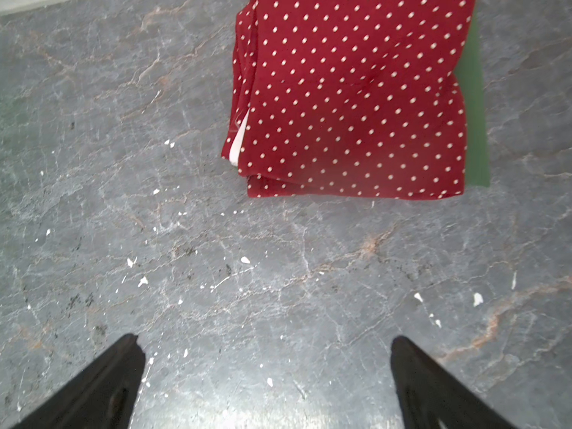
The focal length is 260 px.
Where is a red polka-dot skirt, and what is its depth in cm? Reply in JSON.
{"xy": [351, 91], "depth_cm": 20.9}
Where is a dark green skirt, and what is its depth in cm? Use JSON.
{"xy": [475, 103], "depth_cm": 24.3}
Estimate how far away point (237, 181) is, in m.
0.268
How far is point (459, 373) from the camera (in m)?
0.214
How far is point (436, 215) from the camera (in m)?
0.235
